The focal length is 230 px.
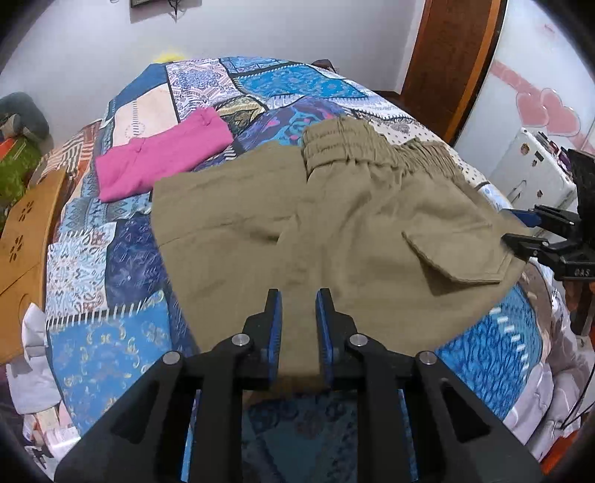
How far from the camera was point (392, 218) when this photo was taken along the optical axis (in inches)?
5.67

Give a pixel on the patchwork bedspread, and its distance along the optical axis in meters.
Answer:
(123, 260), 0.200 meters

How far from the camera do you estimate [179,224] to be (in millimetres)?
150

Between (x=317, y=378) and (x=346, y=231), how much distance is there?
84mm

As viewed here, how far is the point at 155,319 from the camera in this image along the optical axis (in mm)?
172

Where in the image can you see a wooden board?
[22,238]

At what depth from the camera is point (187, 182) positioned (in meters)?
0.170

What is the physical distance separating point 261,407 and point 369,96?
0.589m

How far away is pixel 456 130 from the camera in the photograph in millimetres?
1061

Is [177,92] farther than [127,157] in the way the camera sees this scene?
Yes

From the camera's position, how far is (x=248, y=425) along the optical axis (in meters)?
0.089

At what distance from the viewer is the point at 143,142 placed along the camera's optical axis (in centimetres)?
35.1

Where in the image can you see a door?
(450, 56)

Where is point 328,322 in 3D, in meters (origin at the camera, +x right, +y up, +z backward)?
(0.012, -0.033, -0.087)

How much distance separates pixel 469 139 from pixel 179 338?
5.281ft

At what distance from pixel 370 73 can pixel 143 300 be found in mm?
2326

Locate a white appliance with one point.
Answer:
[532, 175]

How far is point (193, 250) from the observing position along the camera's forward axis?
139 millimetres

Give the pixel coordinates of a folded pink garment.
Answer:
[160,156]

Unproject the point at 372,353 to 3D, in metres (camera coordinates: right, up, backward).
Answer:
(0.025, -0.039, -0.068)

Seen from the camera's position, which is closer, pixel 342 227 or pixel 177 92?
pixel 342 227
